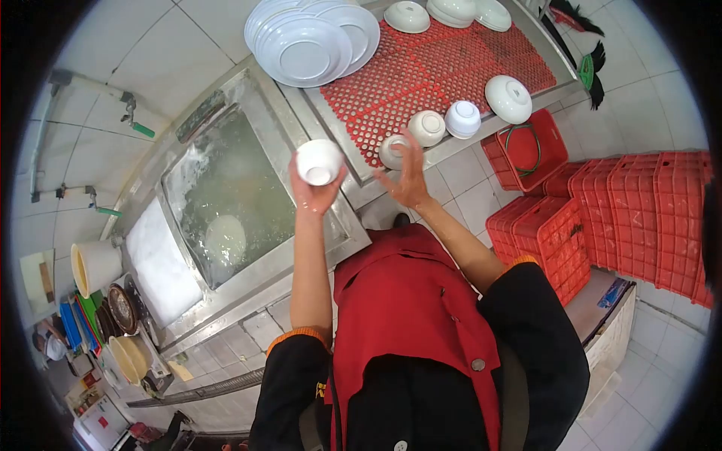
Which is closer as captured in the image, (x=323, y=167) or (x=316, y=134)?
(x=323, y=167)

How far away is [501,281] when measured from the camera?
33.8 centimetres

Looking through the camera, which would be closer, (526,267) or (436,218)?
(526,267)

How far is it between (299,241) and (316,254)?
1.69 inches

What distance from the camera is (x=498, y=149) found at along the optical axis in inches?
46.37

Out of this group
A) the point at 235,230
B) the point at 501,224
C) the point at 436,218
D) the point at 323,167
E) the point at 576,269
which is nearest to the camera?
the point at 323,167

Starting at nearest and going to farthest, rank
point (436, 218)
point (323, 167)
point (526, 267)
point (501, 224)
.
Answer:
1. point (526, 267)
2. point (323, 167)
3. point (436, 218)
4. point (501, 224)

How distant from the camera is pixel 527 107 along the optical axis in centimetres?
50.1

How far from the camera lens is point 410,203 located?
0.469 meters

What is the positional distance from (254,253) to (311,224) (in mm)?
297

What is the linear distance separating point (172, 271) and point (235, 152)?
1.572 ft

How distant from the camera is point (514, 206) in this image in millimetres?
1310

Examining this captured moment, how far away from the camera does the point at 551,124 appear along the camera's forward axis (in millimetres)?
1103

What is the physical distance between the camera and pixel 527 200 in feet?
4.079

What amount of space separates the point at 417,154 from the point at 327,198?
0.677 ft

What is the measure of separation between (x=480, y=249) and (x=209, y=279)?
0.775 meters

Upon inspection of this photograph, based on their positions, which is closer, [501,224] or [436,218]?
[436,218]

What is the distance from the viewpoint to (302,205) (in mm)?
438

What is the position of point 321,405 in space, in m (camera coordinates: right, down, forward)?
(-0.050, 0.192, 0.204)

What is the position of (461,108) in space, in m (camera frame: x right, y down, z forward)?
(0.230, -0.306, 0.469)

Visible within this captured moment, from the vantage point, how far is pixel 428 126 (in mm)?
493

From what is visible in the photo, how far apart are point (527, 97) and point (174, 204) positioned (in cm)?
118.0

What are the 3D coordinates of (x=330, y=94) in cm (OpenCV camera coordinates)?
(-9.7, -37.8, 53.7)
